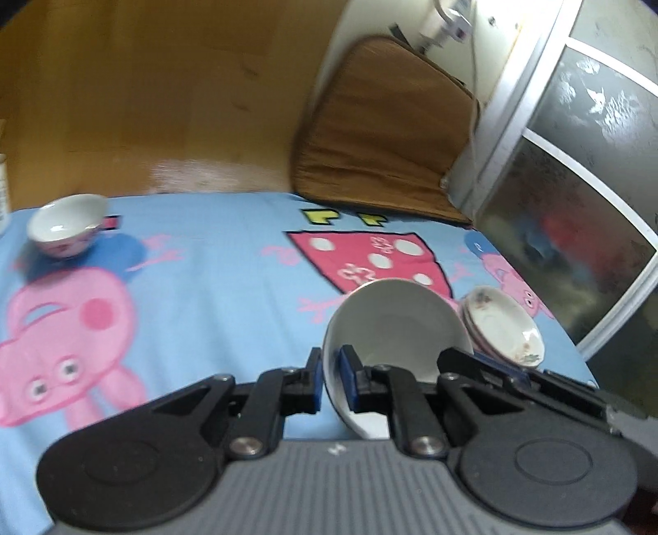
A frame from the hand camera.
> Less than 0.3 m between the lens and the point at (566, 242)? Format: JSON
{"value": false}
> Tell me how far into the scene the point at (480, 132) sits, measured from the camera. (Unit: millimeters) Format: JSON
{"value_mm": 584}
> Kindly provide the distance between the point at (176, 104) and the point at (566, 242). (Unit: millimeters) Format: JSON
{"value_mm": 735}
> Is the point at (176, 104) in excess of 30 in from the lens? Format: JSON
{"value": false}
